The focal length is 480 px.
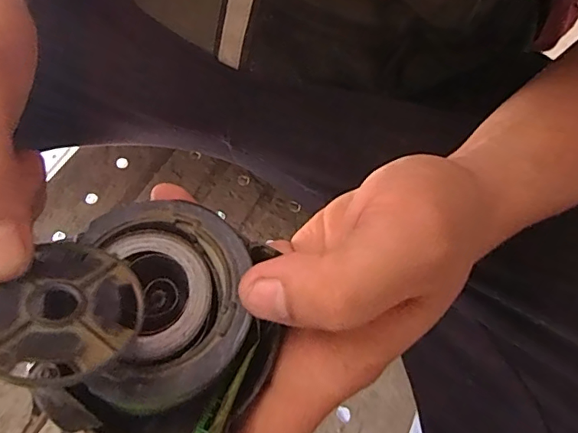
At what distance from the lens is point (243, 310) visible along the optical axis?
0.508ft

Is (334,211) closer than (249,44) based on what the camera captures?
Yes

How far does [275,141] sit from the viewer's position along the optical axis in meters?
0.329

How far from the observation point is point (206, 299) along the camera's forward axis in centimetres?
15.9

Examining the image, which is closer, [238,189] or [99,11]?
[99,11]

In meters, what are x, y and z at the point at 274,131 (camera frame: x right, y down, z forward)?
(-0.011, -0.058, 0.325)

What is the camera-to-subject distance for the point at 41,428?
382mm

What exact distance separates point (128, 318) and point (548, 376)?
0.260 metres

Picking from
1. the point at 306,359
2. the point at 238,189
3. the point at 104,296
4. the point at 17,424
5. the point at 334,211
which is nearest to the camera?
the point at 104,296

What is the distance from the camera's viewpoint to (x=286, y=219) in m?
0.491

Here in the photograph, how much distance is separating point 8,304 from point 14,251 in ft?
0.047

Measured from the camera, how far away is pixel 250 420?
0.531ft

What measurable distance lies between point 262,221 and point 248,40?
22.8cm

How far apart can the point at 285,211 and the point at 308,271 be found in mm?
356

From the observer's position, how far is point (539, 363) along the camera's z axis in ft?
1.005

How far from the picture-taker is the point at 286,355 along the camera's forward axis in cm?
16.6

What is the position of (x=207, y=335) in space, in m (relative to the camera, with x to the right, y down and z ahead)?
(-0.026, 0.036, 0.152)

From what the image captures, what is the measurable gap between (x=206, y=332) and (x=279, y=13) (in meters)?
0.201

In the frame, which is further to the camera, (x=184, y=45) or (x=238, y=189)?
(x=238, y=189)

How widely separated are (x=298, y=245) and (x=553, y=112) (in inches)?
5.26

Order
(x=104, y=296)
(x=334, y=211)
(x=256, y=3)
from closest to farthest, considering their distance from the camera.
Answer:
(x=104, y=296) → (x=334, y=211) → (x=256, y=3)

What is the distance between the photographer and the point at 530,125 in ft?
0.756

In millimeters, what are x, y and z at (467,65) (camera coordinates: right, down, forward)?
(127, -110, 359)
